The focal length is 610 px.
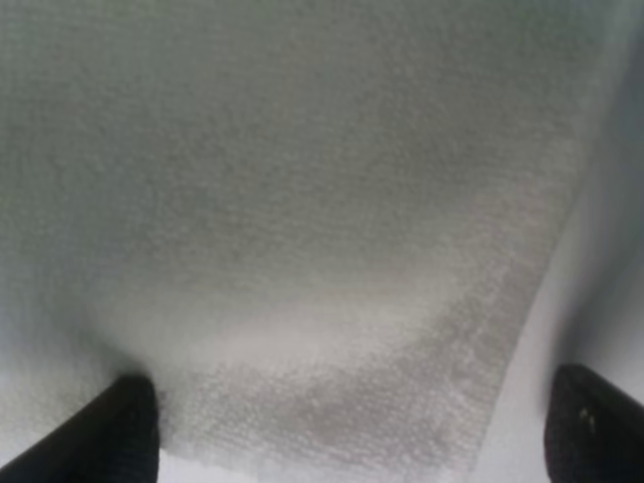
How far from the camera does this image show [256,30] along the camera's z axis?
96 mm

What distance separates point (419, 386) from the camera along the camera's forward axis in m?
0.121

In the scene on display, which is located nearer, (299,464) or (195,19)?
(195,19)

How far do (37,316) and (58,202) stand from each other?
0.079ft

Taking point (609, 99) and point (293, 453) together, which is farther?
point (293, 453)

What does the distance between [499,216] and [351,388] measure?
0.044 metres

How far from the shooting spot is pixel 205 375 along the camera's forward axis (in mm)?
121

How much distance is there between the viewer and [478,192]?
0.106 meters

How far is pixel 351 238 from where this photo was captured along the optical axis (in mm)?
109

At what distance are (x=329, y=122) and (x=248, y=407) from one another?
0.060 metres

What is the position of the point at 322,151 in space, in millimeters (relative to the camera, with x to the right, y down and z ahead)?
(0, -15, 103)

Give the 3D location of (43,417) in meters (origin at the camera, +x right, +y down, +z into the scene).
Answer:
(-0.056, 0.036, 0.126)

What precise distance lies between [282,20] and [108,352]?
0.230ft

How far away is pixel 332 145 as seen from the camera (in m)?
0.103

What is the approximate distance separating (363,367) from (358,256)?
24mm

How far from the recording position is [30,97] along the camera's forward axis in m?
0.101

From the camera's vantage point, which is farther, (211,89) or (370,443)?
(370,443)

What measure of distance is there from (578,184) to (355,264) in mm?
40

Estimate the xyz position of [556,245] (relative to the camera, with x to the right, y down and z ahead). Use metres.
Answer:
(0.042, 0.001, 0.109)

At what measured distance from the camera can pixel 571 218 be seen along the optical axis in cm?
10.7

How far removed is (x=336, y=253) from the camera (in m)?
0.110
